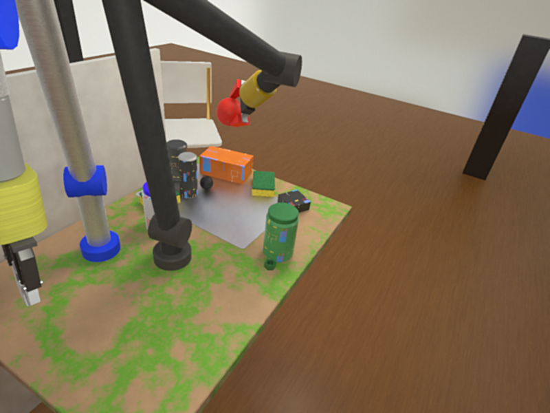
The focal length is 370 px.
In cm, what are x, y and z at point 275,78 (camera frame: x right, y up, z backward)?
(0.1, 28.1, -81.3)

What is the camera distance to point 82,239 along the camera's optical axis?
2.880 ft

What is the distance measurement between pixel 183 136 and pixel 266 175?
133.1 cm

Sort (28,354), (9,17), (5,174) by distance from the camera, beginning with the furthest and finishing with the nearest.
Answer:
1. (28,354)
2. (5,174)
3. (9,17)

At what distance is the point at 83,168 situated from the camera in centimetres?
73.7

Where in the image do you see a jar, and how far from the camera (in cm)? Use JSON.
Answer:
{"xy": [280, 232], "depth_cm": 86.8}

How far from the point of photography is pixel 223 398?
1.483 meters

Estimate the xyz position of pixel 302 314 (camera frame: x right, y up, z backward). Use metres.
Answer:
(0.138, -0.546, -1.870)

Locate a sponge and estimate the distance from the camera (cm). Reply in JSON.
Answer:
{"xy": [263, 184], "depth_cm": 117.3}

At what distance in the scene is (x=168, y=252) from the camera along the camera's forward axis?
0.857 m

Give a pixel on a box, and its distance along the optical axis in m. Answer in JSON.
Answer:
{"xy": [295, 200], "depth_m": 1.109}

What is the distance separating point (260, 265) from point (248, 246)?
77 millimetres

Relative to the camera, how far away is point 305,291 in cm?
199.9

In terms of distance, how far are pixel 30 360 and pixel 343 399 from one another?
124.5cm

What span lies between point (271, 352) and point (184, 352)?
3.476ft

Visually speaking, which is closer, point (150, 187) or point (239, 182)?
point (150, 187)

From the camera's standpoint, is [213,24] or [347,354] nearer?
[213,24]

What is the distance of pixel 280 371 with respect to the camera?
160.3 centimetres

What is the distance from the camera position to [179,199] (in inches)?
42.74

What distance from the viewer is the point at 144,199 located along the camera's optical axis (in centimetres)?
91.6
